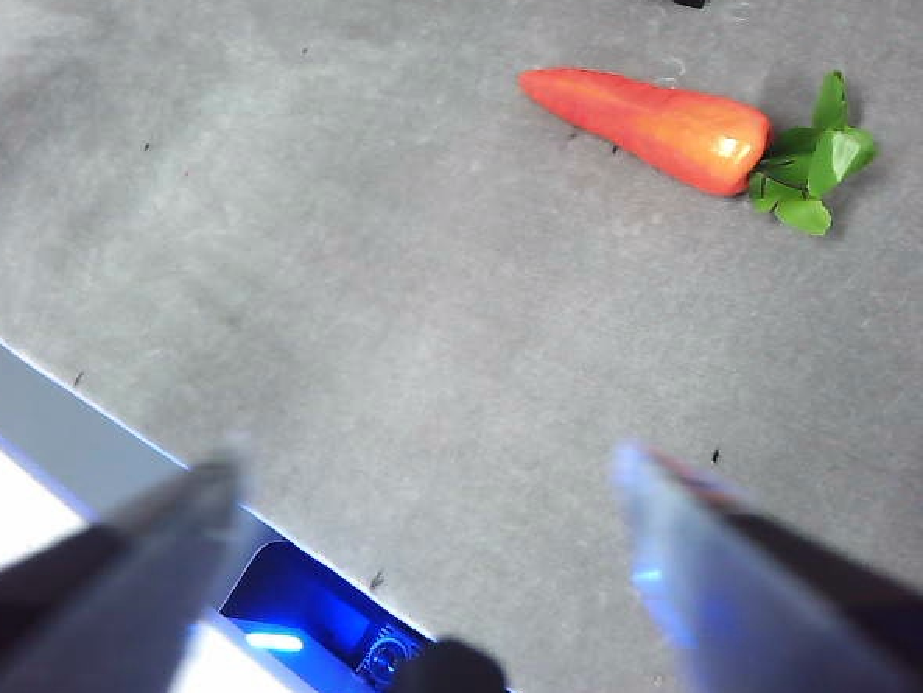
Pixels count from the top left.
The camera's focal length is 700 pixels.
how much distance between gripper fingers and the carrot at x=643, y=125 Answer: 10.3 inches
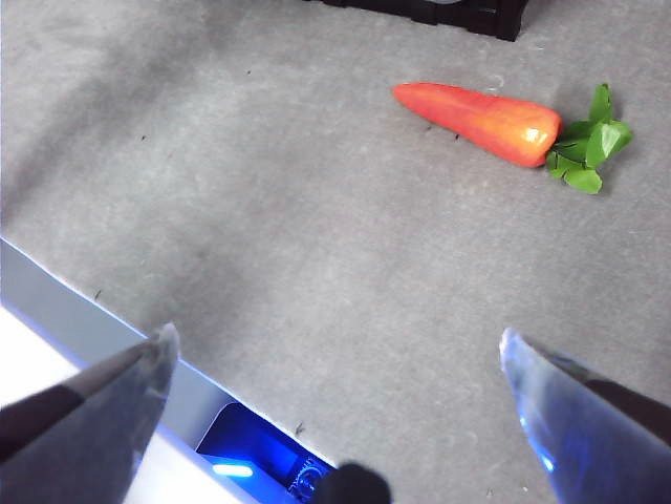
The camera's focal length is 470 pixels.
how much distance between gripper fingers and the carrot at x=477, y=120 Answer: 10.2 inches
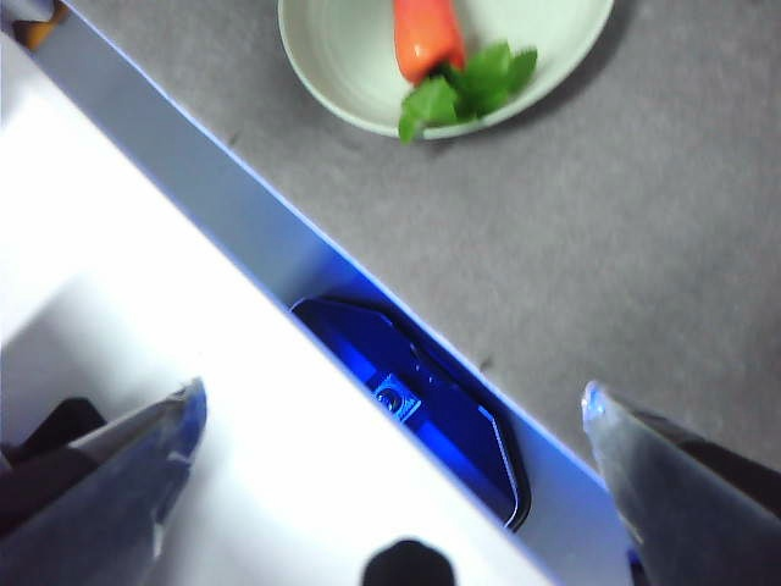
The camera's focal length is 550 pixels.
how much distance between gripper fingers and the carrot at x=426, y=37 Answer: 9.1 inches
